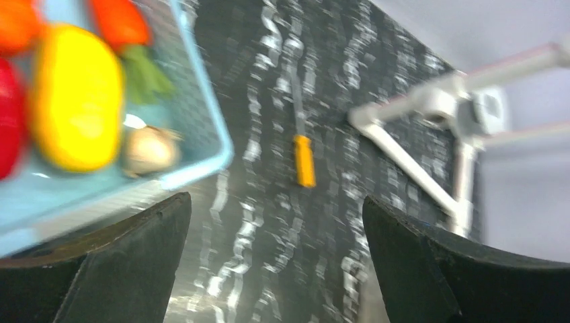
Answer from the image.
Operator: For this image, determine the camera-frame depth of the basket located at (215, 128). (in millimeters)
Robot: About 250 mm from the camera.
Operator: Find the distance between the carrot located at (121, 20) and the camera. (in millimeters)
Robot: Maybe 255 mm.
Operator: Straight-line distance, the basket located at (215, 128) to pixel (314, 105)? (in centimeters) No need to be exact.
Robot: That's roughly 22 cm.
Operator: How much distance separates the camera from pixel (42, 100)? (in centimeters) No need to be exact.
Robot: Estimated at 20 cm.
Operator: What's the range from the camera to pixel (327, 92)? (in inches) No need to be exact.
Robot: I'd say 18 in.
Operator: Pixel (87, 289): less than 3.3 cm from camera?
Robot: No
